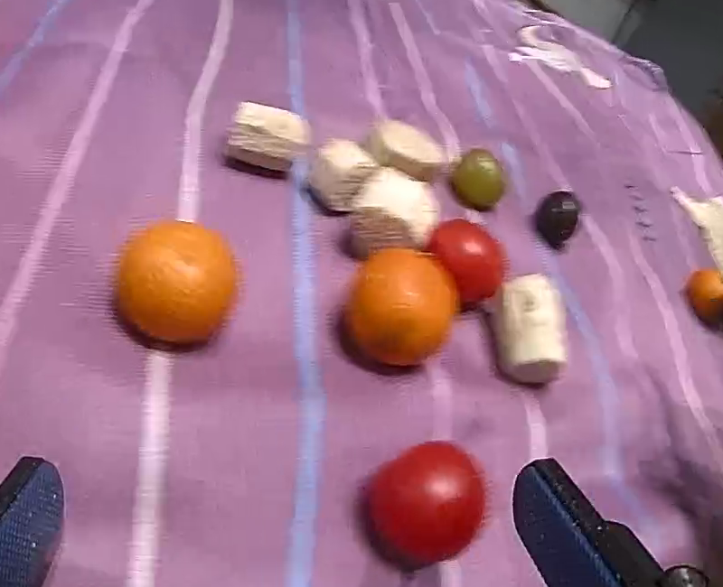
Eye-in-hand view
depth of the point at 369,309: 15.8 cm
the point at 586,75 depth: 48.6 cm
farther from camera (the point at 98,300 vs the point at 508,37): The point at 508,37
